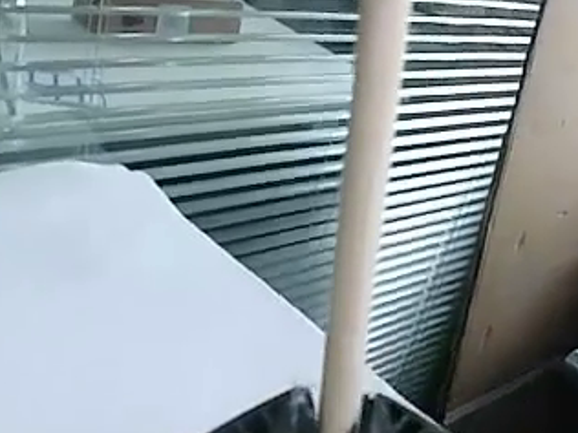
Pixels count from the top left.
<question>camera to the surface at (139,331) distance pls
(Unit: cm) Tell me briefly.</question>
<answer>56.6 cm from the camera.</answer>
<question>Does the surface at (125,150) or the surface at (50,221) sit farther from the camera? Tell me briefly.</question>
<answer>The surface at (125,150) is farther.</answer>
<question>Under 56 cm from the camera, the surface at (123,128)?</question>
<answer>No</answer>
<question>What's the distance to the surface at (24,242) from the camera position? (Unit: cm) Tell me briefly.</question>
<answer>The surface at (24,242) sits about 62.6 cm away.</answer>
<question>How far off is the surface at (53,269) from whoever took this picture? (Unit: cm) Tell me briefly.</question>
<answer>Roughly 60.6 cm from the viewpoint.</answer>
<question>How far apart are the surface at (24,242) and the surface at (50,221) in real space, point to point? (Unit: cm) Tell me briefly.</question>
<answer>It comes to 3.6 cm.</answer>
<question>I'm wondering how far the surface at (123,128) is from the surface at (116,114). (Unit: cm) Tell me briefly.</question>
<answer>Just about 1.8 cm.</answer>
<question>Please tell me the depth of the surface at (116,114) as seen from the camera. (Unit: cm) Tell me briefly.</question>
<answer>Roughly 78.9 cm from the viewpoint.</answer>
